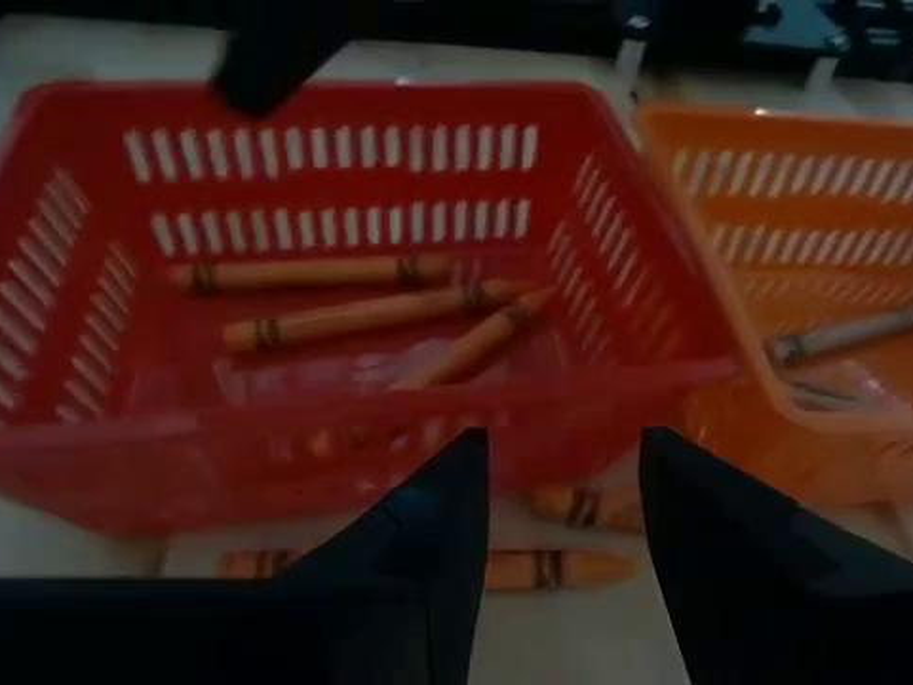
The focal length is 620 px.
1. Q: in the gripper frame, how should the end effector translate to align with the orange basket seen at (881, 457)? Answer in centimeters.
6.9 cm to the right / 1.3 cm down
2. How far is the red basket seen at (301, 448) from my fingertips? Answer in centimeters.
5.1 cm
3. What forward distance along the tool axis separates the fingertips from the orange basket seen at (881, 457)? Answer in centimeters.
1.8 cm
